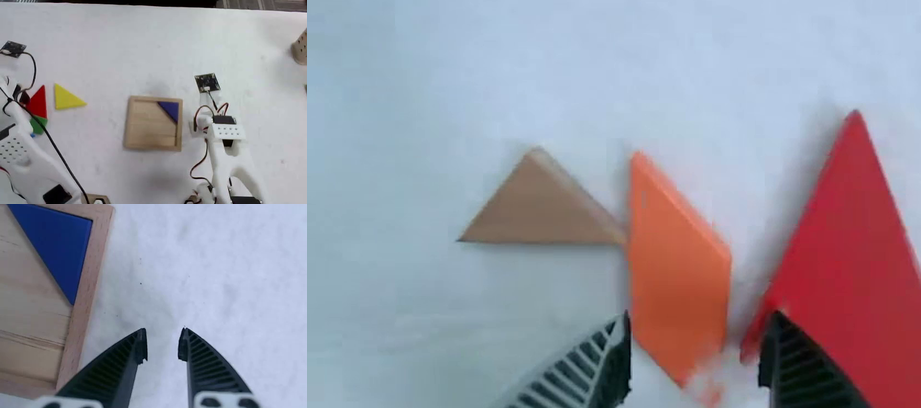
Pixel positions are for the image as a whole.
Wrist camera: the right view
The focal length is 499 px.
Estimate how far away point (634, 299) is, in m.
0.14
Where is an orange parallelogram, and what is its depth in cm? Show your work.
Location: (676, 271)
Opposite edges: (679, 190), (679, 386)
Span in pixels = 386 - 190 = 196 px
Actual span: about 5.7 cm
Depth = focal length * actual span / span in pixels = 499 * 5.7 / 196 = 14.5 cm
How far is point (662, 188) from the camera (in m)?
0.13
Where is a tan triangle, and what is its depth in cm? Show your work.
Location: (538, 206)
Opposite edges: (542, 244), (544, 152)
Span in pixels = sqrt((544 - 542)^2 + (244 - 152)^2) = 92 px
Actual span: about 2.6 cm
Depth = focal length * actual span / span in pixels = 499 * 2.6 / 92 = 14.1 cm
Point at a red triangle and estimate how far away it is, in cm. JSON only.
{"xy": [869, 298], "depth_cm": 12.8}
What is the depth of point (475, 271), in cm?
15.1
